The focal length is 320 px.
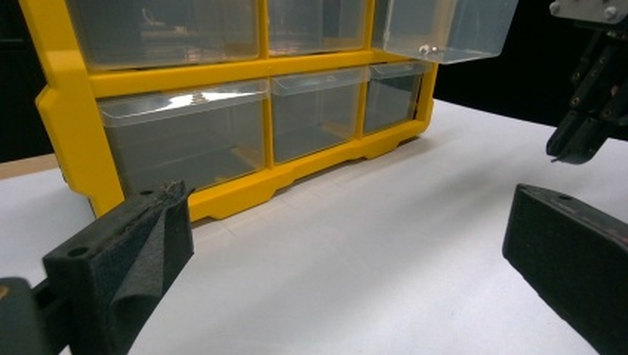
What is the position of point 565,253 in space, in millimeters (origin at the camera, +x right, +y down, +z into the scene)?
(58, 17, 73)

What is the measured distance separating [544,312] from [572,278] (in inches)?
6.02

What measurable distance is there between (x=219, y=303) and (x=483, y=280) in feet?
0.557

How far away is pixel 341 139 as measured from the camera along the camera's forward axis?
346 millimetres

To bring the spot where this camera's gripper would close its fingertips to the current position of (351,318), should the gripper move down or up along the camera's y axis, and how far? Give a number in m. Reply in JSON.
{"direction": "down", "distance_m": 0.074}

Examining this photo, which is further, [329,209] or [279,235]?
[329,209]

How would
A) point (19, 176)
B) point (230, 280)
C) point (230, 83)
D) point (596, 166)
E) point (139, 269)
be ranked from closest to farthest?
point (139, 269) < point (230, 280) < point (230, 83) < point (19, 176) < point (596, 166)

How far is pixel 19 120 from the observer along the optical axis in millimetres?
657

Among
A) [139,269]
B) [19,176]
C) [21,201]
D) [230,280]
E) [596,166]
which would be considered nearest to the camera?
[139,269]

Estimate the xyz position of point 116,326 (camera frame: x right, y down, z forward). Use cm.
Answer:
(-3.9, 2.9, 6.2)

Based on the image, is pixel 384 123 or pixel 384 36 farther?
pixel 384 123

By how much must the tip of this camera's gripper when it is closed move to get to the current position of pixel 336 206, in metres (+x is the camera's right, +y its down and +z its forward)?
(0.011, 0.019, 0.175)

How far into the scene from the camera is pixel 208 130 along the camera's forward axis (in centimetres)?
23.7

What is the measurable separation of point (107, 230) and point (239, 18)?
0.647 feet

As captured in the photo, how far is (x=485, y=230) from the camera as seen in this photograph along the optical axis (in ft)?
0.860

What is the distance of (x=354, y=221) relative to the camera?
0.268 m

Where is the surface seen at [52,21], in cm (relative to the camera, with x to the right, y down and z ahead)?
(-12.6, -7.6, 15.4)

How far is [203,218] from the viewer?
26.2 cm

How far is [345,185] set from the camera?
32.1 cm

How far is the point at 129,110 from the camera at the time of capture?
0.187 meters

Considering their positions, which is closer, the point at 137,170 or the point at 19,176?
the point at 137,170

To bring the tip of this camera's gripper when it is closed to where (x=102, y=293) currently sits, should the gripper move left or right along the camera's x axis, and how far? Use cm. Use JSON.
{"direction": "left", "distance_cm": 4.9}

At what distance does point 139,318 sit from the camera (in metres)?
0.070

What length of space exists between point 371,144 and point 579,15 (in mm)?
201

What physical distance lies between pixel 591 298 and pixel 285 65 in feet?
0.753

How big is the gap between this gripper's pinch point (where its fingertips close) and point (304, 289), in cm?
10.9

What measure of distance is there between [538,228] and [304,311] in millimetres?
138
